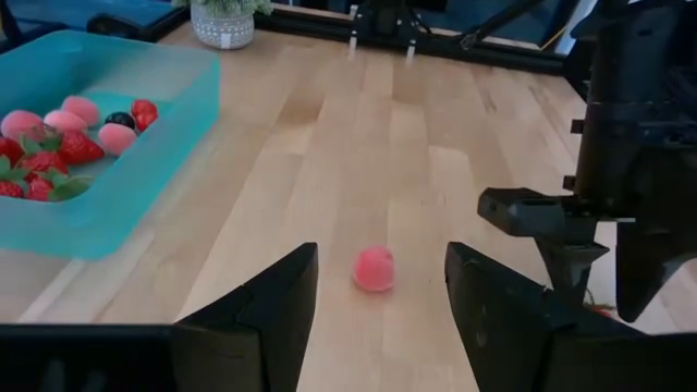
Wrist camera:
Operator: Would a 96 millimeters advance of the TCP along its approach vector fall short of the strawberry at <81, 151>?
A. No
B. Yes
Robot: B
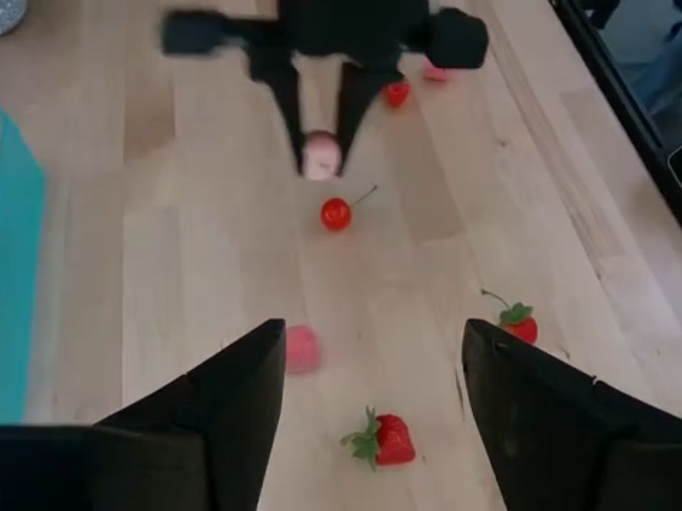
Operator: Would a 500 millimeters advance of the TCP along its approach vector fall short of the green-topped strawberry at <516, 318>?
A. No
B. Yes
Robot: A
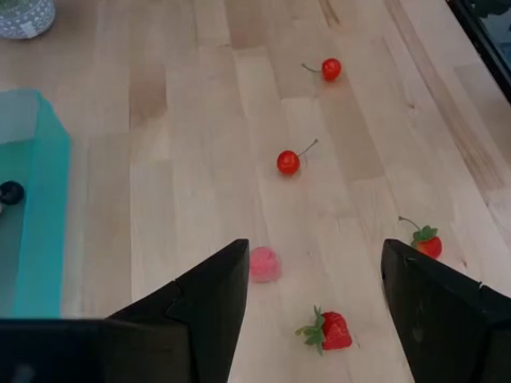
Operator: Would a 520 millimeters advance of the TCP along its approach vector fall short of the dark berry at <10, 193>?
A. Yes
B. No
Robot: B
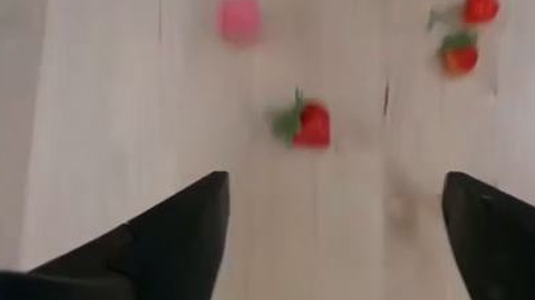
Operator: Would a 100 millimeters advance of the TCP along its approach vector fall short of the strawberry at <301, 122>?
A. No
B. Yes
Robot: B
